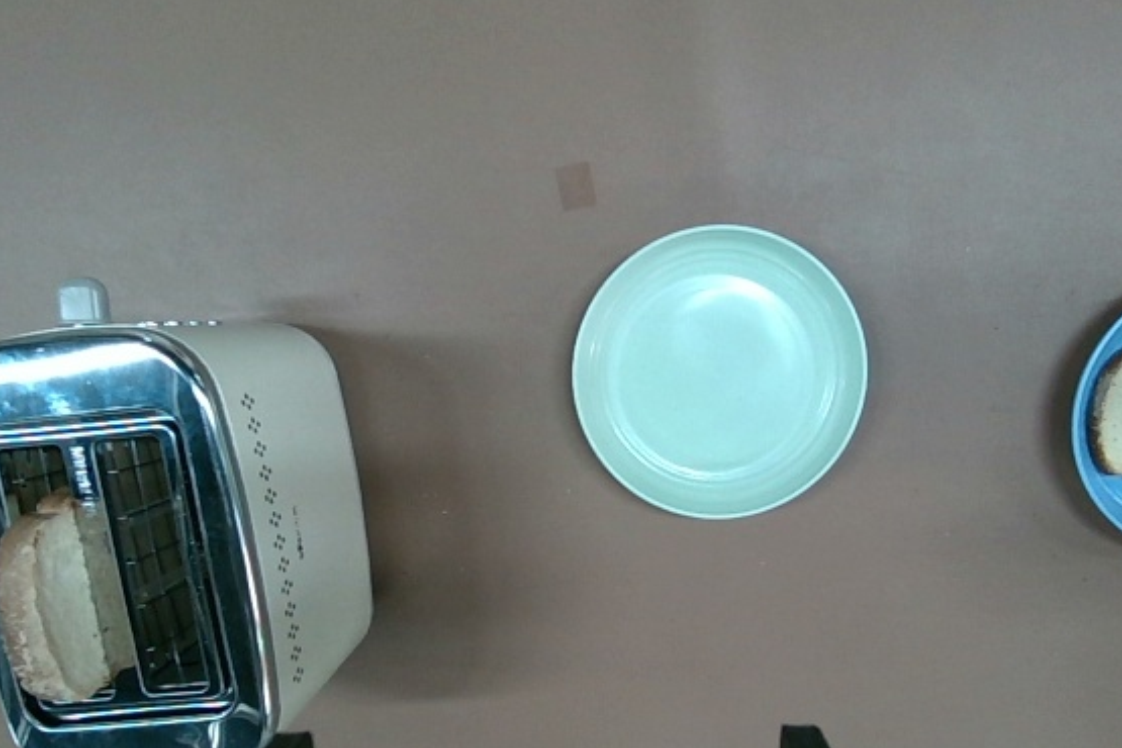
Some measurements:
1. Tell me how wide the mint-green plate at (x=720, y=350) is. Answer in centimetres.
I'd say 19.9cm.
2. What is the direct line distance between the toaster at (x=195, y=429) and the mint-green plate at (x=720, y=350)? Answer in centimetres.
33.0cm
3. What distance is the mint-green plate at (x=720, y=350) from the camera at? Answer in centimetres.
Roughly 54.3cm from the viewpoint.
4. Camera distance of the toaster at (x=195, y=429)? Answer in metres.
About 0.387m from the camera.
